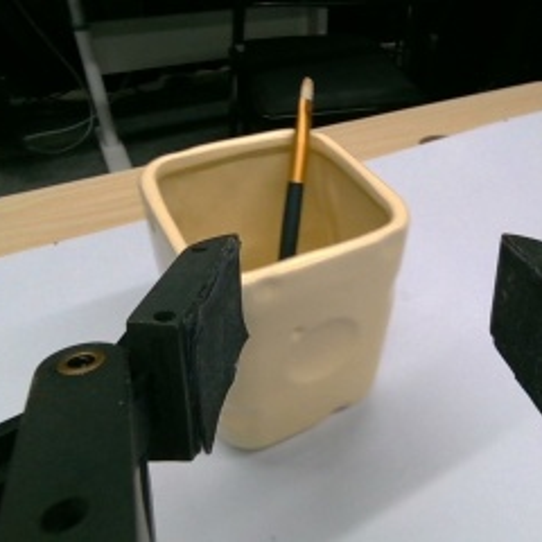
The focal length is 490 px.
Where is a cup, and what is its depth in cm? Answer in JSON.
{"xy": [312, 306], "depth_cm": 16.5}
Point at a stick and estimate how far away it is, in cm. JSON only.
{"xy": [296, 184], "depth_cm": 20.6}
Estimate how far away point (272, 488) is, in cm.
20.7
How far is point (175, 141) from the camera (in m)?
1.679
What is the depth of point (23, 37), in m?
1.562
